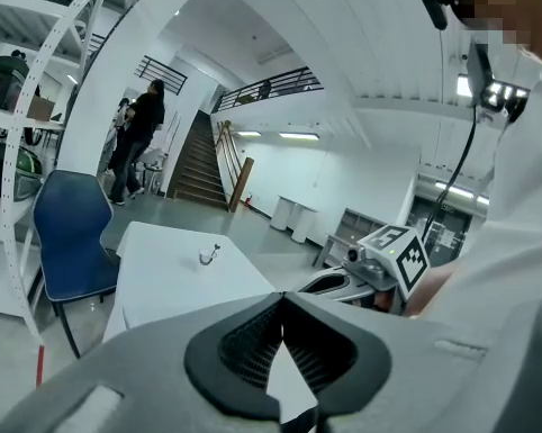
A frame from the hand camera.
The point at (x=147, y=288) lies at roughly 0.5 m from the camera.
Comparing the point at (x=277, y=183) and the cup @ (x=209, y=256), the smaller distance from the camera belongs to the cup @ (x=209, y=256).
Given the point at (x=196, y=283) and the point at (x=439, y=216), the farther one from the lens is the point at (x=439, y=216).
